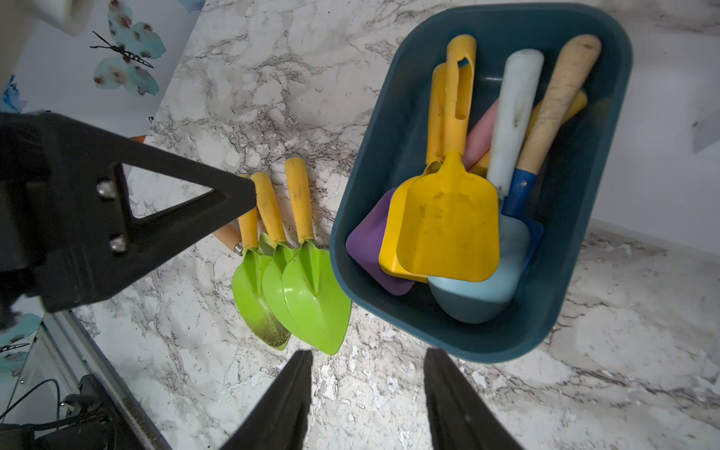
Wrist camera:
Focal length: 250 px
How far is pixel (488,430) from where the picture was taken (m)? 0.061 m
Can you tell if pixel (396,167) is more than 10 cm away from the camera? yes
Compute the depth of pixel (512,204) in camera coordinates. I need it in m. 0.199 m
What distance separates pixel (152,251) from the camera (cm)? 10.2 cm
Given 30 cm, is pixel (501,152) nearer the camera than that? yes
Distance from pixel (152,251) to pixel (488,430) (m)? 0.127 m
